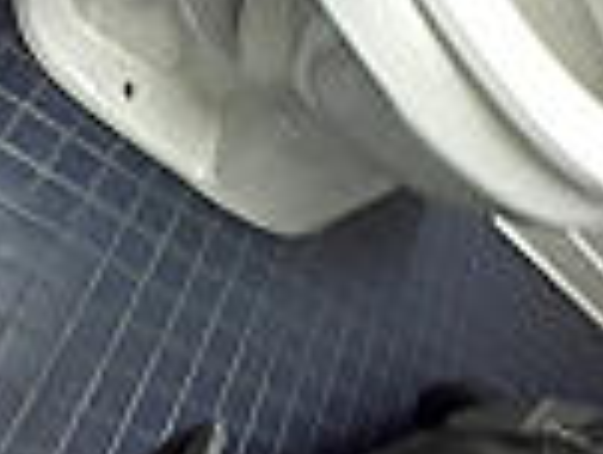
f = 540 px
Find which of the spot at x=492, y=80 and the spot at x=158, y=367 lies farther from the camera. the spot at x=158, y=367
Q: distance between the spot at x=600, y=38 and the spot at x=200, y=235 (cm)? 46.8 centimeters
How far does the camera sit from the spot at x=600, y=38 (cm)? 51.7 centimeters
